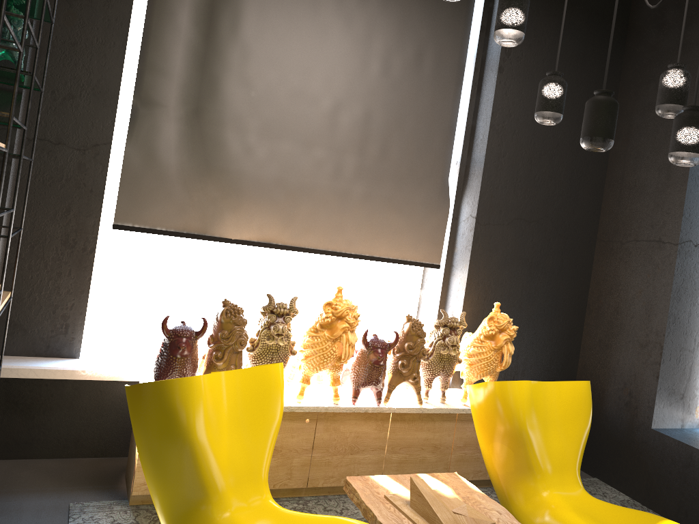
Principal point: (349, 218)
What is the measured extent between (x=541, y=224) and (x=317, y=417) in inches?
84.2

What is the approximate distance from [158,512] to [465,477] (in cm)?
207

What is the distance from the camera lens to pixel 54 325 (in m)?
3.30

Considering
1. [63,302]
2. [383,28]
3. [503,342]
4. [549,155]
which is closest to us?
[63,302]

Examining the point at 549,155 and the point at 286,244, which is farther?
the point at 549,155

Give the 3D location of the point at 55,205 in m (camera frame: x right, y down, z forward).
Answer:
(-1.59, -0.07, 3.27)

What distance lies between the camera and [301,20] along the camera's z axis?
376cm

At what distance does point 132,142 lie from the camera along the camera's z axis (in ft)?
11.2

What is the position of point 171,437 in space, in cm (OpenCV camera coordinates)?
(-64, 79, 218)

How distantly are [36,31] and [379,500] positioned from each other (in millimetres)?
2863

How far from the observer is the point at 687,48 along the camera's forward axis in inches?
160

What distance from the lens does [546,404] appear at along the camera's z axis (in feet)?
10.1

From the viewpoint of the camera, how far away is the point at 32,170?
10.6 feet

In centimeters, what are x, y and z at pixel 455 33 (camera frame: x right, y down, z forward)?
(74, -129, 421)

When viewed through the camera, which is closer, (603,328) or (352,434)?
(352,434)

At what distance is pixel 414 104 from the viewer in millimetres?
4115

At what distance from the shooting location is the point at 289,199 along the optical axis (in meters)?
3.79

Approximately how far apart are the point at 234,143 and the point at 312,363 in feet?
4.50

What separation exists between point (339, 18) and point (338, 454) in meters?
2.64

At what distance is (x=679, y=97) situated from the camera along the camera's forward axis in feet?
8.58

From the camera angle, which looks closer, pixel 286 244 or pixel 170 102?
pixel 170 102

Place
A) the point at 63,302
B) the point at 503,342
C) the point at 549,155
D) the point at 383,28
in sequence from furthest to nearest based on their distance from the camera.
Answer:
the point at 549,155, the point at 383,28, the point at 503,342, the point at 63,302

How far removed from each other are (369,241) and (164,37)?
70.3 inches
